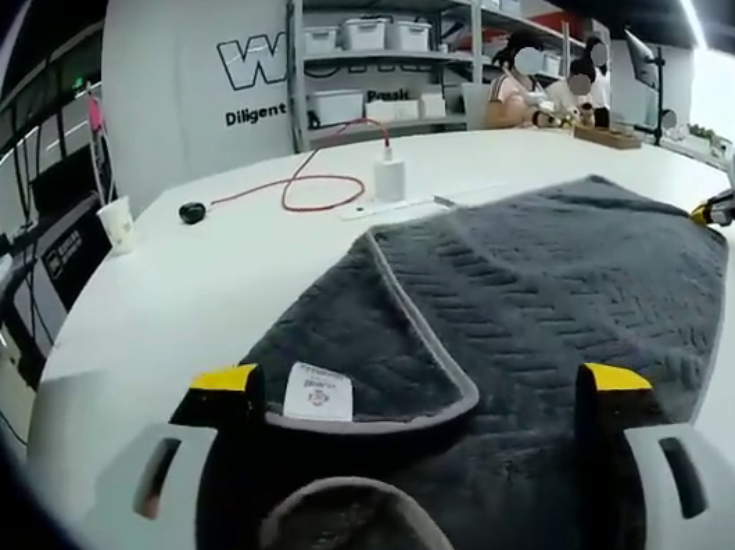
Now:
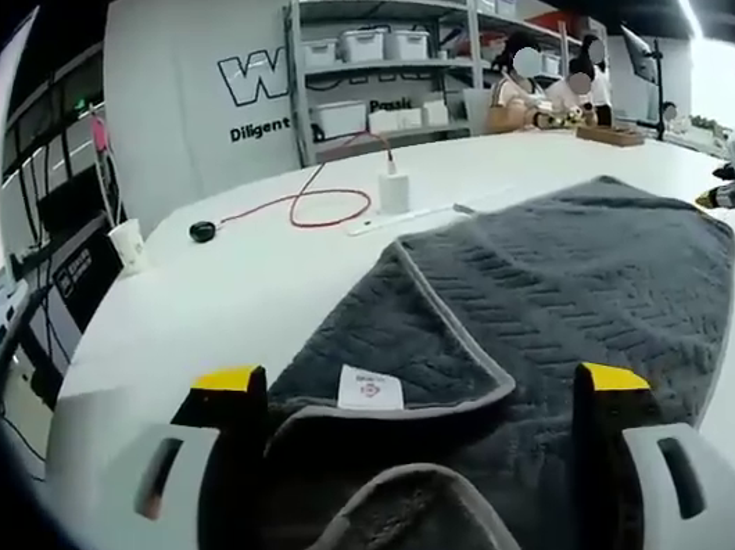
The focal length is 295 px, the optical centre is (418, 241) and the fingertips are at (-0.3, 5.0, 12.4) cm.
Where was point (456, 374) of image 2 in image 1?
[416, 378]
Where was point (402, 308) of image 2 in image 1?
[366, 302]
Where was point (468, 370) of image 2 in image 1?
[429, 374]
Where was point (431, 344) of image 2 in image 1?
[393, 342]
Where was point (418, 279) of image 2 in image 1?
[385, 272]
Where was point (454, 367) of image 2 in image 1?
[414, 370]
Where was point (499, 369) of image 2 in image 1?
[464, 375]
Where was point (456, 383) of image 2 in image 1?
[415, 387]
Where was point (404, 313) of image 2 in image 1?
[367, 308]
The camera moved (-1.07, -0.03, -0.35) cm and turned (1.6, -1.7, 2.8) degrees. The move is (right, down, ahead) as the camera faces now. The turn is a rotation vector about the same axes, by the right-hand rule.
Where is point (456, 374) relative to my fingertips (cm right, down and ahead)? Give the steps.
In image 1: (416, 378)
Lens distortion: too large to triangulate
Depth by eye ≈ 16.0 cm
Right of the camera ≈ 2.3 cm
Down from the camera ≈ 7.9 cm
From the fingertips = (right, down, depth) − fingertips = (2.3, 7.9, 16.0) − (-0.3, 5.0, 12.4) = (2.6, 2.9, 3.6) cm
Between the fingers? no
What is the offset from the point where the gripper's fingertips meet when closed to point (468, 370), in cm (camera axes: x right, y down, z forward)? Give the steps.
In image 1: (429, 374)
Lens distortion: too large to triangulate
Depth by eye ≈ 16.2 cm
Right of the camera ≈ 2.9 cm
Down from the camera ≈ 7.7 cm
From the fingertips = (right, down, depth) − fingertips = (2.9, 7.7, 16.2) − (-0.3, 5.0, 12.4) = (3.2, 2.7, 3.8) cm
Between the fingers? no
